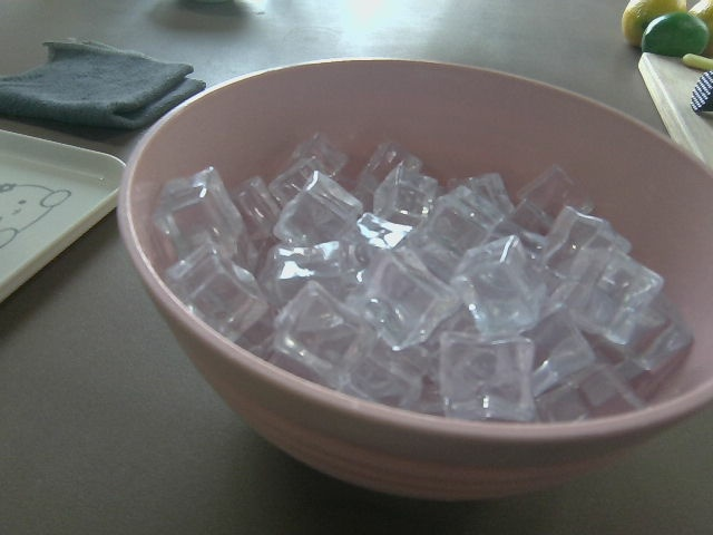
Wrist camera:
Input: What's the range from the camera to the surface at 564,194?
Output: Around 25.7 cm.
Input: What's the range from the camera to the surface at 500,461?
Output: Around 11.4 cm.
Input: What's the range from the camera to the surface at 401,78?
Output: Around 26.8 cm.
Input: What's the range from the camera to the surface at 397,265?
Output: Around 19.0 cm.
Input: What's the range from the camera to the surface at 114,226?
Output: Around 30.2 cm.
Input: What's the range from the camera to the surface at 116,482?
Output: Around 19.0 cm.
